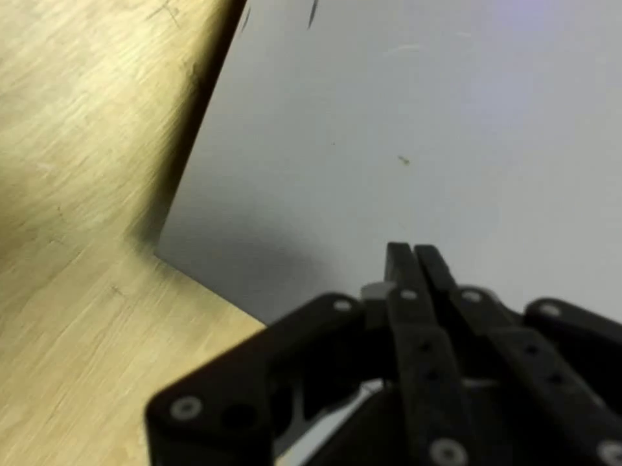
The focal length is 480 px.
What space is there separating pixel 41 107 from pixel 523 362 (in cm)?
27.3

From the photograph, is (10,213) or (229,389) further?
(10,213)

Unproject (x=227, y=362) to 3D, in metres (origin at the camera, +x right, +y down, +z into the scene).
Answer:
(-0.017, 0.027, 0.099)

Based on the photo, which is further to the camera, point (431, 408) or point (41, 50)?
point (41, 50)

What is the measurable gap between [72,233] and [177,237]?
0.064 metres

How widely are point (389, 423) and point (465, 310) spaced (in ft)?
0.140

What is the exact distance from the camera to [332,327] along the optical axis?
0.370ft

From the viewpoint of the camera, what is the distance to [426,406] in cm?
8.0

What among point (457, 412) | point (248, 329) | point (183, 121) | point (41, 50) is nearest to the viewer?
point (457, 412)

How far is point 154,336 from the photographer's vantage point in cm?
38.9

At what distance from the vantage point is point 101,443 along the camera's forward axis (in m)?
0.381

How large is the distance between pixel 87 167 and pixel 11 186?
44mm

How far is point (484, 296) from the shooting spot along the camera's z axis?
0.126 metres

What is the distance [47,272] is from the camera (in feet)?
0.983

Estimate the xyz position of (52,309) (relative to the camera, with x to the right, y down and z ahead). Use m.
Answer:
(-0.167, 0.050, 0.310)

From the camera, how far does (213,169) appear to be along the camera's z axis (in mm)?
302

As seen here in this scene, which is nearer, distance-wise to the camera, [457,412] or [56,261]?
[457,412]

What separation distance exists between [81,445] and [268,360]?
1.123ft

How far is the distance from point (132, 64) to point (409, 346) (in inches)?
10.73

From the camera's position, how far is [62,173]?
28.6cm

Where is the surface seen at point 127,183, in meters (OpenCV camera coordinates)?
(-0.124, -0.033, 0.322)

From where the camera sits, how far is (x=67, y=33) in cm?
26.3

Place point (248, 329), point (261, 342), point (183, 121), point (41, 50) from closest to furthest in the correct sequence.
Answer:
point (261, 342) → point (41, 50) → point (183, 121) → point (248, 329)
